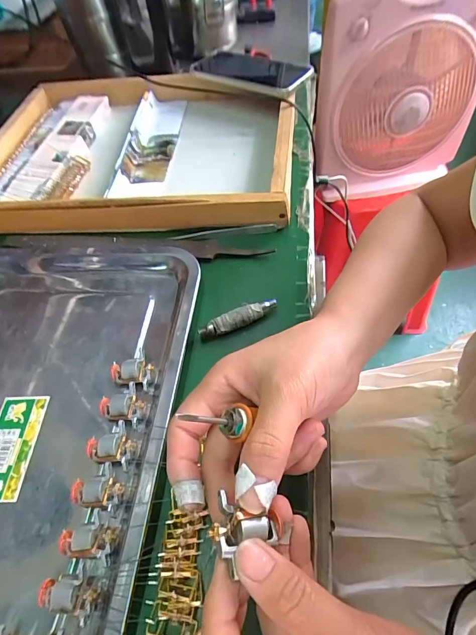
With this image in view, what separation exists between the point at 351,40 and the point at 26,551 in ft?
2.568

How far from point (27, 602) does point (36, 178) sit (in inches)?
17.02

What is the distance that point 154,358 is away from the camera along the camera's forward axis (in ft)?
1.052

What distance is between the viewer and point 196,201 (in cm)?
38.0

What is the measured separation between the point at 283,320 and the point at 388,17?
59.7cm

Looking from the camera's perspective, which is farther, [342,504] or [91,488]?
[342,504]

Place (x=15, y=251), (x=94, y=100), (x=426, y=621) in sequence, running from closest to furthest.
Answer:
(x=426, y=621)
(x=15, y=251)
(x=94, y=100)

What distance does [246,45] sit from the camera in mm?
714

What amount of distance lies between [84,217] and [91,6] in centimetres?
55.4

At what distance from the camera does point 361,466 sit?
0.385 meters

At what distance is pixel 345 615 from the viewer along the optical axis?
0.464 feet

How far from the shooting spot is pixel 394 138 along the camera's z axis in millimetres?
774

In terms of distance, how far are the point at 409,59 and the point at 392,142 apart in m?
0.152

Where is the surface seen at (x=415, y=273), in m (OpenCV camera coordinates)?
(0.133, -0.033, 0.280)

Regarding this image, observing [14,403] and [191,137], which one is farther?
[191,137]

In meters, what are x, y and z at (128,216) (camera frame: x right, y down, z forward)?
(-0.117, -0.109, 0.404)

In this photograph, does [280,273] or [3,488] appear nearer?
[3,488]

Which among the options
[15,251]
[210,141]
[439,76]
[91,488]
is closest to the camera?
[91,488]

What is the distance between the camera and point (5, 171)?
1.577 ft

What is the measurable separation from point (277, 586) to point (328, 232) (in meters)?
0.867

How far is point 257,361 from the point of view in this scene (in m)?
0.195

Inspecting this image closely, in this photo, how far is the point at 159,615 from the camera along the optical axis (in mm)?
205

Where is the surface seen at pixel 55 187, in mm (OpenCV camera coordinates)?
(-224, -160, 460)
